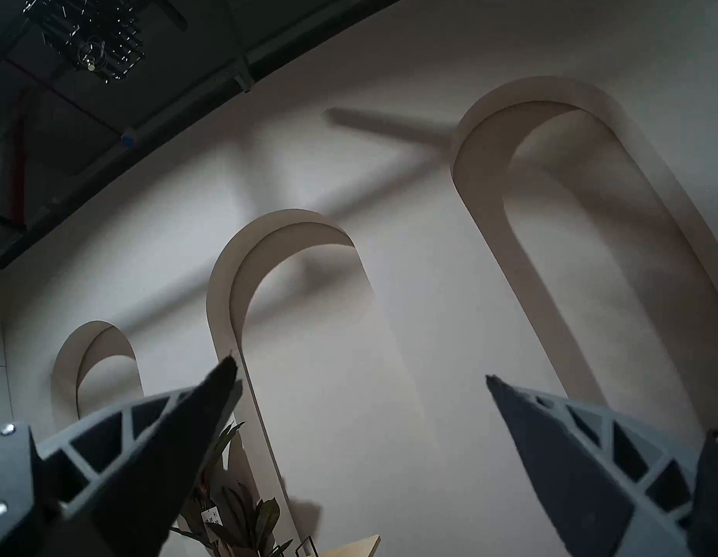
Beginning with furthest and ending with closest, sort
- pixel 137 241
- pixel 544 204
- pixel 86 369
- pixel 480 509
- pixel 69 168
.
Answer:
pixel 69 168 > pixel 86 369 > pixel 137 241 > pixel 544 204 > pixel 480 509

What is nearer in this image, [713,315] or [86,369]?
[713,315]

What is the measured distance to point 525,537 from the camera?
1187 millimetres

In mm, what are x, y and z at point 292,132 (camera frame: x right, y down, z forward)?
(-334, -735, 1867)

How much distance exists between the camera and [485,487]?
1269 millimetres

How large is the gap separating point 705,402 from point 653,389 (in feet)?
0.756

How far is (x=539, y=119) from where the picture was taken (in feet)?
5.539

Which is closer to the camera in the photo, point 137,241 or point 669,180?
point 669,180

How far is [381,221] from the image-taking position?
1.618 m

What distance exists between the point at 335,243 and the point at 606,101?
4.537 feet

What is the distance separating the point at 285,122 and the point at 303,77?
27.7 centimetres

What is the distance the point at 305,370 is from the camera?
1.770 metres

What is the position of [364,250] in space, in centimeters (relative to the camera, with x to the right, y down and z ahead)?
(2.4, -12.0, 161.1)

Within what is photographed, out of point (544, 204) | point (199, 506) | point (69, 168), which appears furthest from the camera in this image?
point (69, 168)

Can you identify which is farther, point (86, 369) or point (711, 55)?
point (86, 369)

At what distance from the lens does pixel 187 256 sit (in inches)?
74.54

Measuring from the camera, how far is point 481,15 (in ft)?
5.582

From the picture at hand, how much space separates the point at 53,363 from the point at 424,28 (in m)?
2.801

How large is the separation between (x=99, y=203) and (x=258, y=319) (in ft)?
4.370

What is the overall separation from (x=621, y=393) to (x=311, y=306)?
138.7cm

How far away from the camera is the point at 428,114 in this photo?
1.664 m

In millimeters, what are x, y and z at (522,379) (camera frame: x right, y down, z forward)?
(590, 363, 1313)

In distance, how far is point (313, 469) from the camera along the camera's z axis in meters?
1.657
